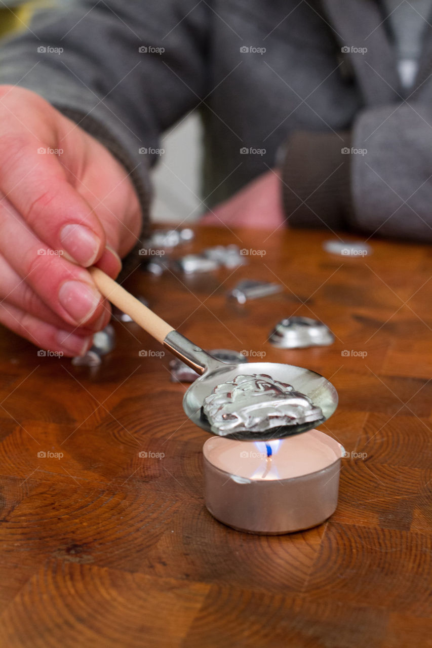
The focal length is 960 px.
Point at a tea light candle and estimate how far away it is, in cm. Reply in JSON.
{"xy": [272, 481], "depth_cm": 25.3}
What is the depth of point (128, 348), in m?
0.379
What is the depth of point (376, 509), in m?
0.269
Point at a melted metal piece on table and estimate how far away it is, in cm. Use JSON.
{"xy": [258, 405], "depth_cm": 26.8}
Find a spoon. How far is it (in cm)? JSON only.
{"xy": [220, 368], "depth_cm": 29.8}
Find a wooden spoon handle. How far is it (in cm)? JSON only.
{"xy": [131, 306], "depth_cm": 32.5}
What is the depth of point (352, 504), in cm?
27.2
